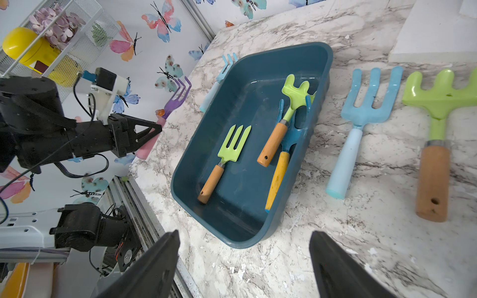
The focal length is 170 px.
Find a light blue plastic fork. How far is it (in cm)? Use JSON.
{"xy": [363, 115], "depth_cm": 26.5}
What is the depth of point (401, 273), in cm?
18.2
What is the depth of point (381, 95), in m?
0.270
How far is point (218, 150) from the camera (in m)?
0.414
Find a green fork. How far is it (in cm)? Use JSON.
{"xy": [229, 154], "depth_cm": 38.3}
